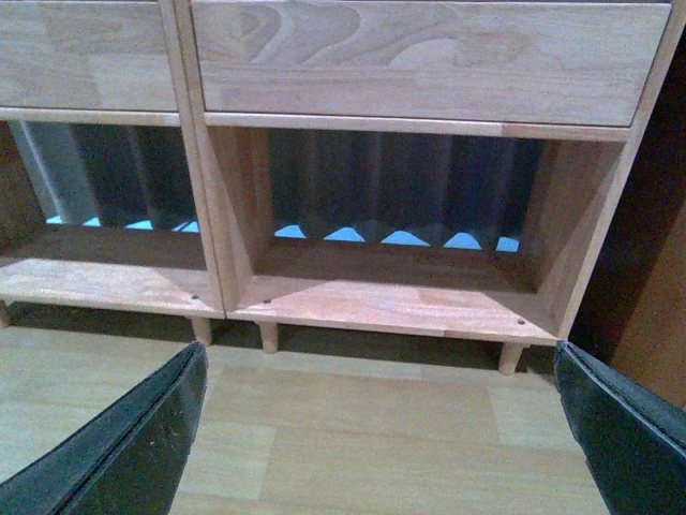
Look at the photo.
Does the gap between the lens and pixel [512, 311] exceed 99 cm? -> no
How far is the shelf @ [386, 302] from pixel [293, 466]? -> about 32.6 cm
Need the farther of pixel [293, 466] and pixel [17, 335] from the camera. -> pixel [17, 335]
Relative to the camera, is pixel [268, 45] farther off than the shelf @ [386, 302]? -> no
How far from pixel [329, 56] is pixel [601, 96]? -> about 32.5 cm
What's the z-distance of pixel [329, 56] from the camera? -> about 50.8 cm
Between pixel [17, 335] and pixel [268, 45], how far is it? -> about 76.2 cm
